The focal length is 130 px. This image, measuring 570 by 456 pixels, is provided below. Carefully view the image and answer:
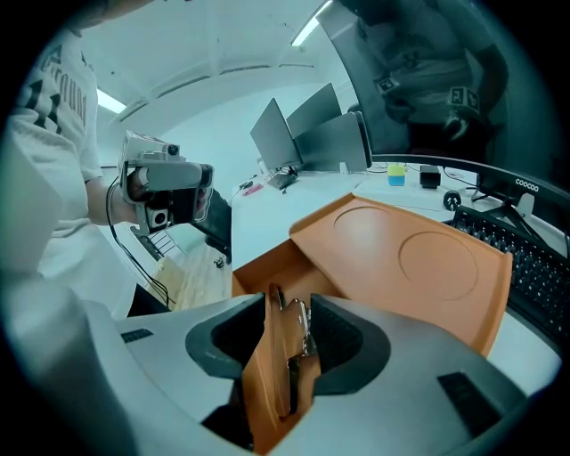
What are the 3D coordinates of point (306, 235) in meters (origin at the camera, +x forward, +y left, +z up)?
(0.194, -0.029, -0.010)

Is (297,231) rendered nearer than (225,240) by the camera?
Yes

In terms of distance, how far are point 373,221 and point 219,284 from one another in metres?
1.726

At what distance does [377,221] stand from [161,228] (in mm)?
322

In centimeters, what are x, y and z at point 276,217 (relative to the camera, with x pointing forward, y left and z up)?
(48.3, 3.7, 4.0)

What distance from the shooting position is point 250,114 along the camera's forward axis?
2.388 metres

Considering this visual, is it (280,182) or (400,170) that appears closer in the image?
(400,170)

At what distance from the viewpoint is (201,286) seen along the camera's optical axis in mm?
1528

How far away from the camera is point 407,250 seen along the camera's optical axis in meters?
0.111

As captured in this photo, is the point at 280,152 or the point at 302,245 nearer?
the point at 302,245

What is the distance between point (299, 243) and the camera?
0.606 ft

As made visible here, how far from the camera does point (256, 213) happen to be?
601 mm

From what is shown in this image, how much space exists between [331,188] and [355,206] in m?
0.338

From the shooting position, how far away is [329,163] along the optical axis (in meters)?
0.670

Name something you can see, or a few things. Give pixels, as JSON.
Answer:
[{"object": "orange container", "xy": [258, 272]}]

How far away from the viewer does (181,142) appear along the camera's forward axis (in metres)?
2.083

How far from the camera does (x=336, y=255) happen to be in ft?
0.480

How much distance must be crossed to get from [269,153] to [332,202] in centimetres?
93.9
